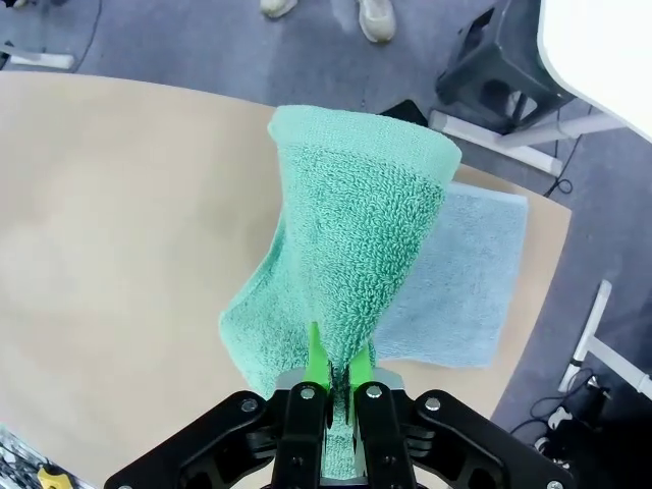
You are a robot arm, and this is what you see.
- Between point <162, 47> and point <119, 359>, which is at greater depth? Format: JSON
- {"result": "point <162, 47>"}
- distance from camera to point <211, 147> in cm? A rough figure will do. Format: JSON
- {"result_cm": 33}
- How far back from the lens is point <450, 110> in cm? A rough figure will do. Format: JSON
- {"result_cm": 114}
